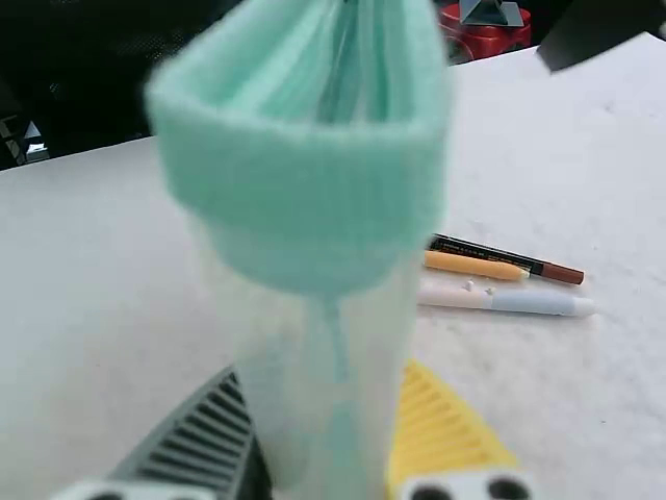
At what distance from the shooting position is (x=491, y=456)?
3.37 inches

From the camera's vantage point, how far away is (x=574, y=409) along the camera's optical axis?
0.242 meters

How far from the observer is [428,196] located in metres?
0.352

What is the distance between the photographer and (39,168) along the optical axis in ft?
1.369

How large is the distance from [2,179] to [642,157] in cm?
54.9

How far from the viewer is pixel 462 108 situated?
0.472 metres

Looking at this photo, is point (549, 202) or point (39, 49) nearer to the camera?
point (549, 202)

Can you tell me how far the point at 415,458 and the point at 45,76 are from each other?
60.0cm

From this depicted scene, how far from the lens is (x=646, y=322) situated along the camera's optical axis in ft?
0.917

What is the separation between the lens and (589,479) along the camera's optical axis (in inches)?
8.55

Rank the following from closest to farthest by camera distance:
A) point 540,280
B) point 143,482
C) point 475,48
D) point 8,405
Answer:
point 143,482 < point 8,405 < point 540,280 < point 475,48

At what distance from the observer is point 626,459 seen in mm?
223

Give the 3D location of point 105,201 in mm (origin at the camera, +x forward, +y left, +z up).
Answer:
(381, 184, 40)

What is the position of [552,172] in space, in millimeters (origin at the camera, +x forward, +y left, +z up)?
(391, -181, 66)

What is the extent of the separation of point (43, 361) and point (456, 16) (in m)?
1.704

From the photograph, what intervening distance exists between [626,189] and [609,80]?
0.202 meters

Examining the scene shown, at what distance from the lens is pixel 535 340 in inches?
10.74

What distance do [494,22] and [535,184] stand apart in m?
1.444

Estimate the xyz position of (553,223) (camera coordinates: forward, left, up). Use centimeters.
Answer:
(34.5, -16.1, 2.1)

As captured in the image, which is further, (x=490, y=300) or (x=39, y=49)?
(x=39, y=49)

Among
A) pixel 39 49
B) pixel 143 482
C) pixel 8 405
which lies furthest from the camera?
pixel 39 49

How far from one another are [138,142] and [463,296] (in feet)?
1.089

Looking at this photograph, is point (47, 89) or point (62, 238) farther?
point (47, 89)
